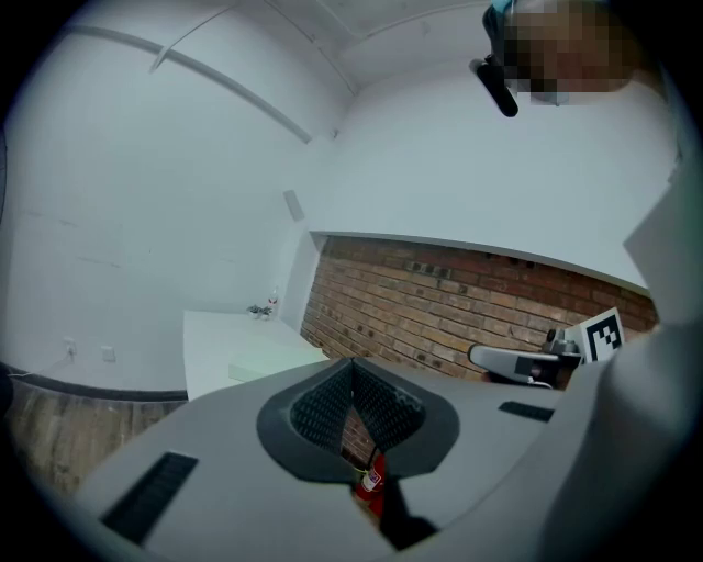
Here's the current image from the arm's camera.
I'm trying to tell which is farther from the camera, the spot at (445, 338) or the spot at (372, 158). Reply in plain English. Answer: I'd go with the spot at (372, 158).
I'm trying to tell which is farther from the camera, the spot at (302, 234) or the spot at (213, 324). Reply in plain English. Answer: I'd go with the spot at (302, 234).
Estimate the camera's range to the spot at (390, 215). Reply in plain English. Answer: I'd say 78.2 cm.
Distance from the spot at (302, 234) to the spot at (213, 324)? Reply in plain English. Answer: About 79.7 cm apart.
